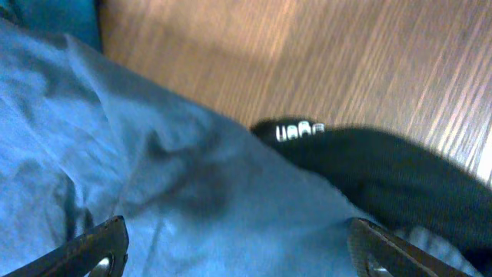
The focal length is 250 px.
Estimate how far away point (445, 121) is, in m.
0.133
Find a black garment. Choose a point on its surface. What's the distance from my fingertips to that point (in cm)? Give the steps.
Where the fingertips would meet: pixel (243, 229), depth: about 9.5 cm
Black garment: pixel (398, 181), depth: about 13.7 cm
Ahead = object depth - fingertip depth = 13.7 - 9.5 = 4.2 cm
Right of the fingertips: about 8.6 cm
Down from the fingertips: about -1.0 cm
Total distance = sqrt(ahead^2 + right^2 + down^2) = sqrt(4.2^2 + 8.6^2 + (-1.0)^2) = 9.6 cm
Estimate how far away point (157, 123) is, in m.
0.171
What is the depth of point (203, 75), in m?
0.185
